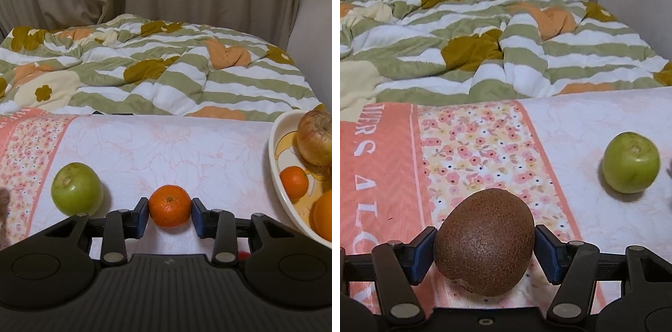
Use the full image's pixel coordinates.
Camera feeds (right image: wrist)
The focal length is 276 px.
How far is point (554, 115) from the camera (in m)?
0.276
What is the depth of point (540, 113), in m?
0.276
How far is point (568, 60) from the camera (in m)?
0.706
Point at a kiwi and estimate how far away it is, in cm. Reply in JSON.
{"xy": [483, 241], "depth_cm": 12.4}
